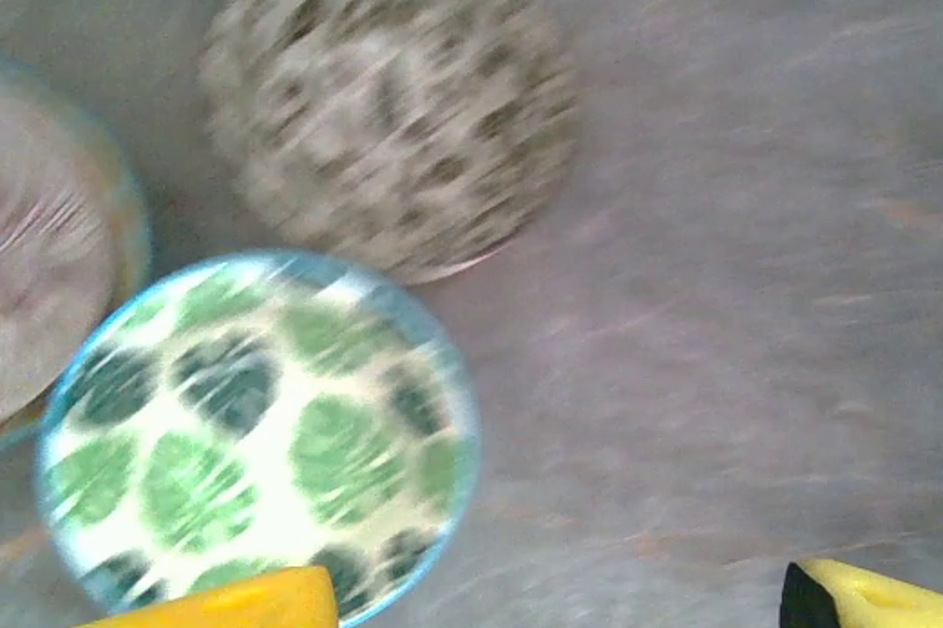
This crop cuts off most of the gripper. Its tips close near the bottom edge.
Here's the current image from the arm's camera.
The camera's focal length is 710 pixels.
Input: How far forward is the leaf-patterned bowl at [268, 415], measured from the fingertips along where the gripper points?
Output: 5.9 inches.
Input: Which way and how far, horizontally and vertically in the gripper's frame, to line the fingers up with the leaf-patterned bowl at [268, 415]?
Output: Left: 4.1 inches, down: 2.6 inches.
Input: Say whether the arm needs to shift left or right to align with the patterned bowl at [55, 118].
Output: Left.
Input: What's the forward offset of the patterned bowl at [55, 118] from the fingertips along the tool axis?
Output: 7.0 inches.
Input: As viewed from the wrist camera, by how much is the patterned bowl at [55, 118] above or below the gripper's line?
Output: Up: 1.3 inches.
